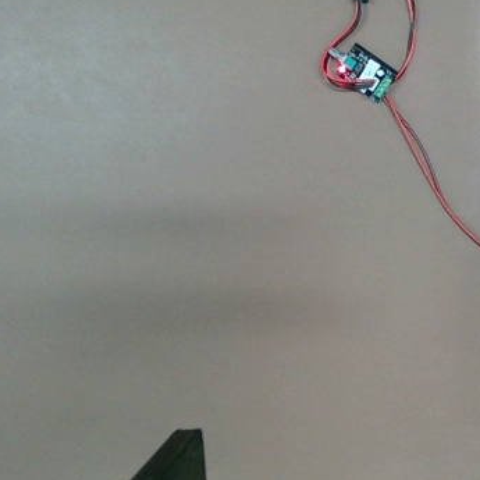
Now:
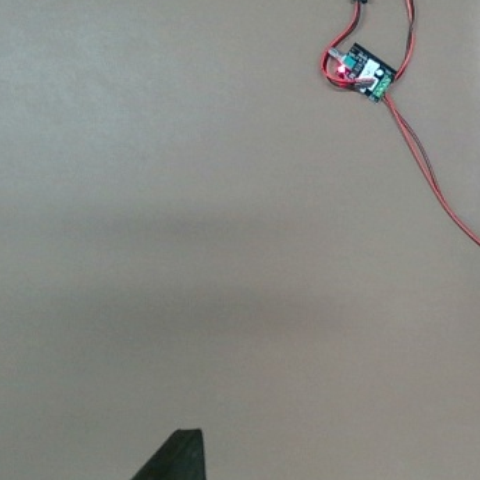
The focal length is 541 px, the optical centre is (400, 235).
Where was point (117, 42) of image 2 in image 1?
[116, 42]
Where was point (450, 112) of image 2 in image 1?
[451, 112]
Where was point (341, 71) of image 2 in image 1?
[342, 71]
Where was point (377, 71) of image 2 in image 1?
[378, 72]
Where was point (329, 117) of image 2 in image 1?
[329, 118]
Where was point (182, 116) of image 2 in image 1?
[182, 116]
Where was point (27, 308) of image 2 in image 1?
[26, 309]
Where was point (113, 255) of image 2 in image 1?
[112, 256]
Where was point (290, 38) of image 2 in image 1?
[290, 38]
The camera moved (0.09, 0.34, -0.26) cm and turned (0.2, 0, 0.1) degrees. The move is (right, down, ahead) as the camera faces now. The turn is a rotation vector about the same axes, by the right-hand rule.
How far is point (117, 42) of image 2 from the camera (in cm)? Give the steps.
In image 1: (116, 42)
Lens distortion: small
Without the rotation = (116, 42) rotated by (-0.2, 0, -0.1) degrees = (116, 45)
Parallax in y = 45 - 42 = 3 px, too small to triangulate
Depth ~ 51.3 cm
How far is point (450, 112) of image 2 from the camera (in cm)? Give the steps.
In image 1: (451, 112)
Lens distortion: small
Without the rotation = (451, 112) rotated by (-0.2, 0, -0.1) degrees = (451, 114)
Parallax in y = 114 - 112 = 2 px, too small to triangulate
Depth ~ 52.8 cm
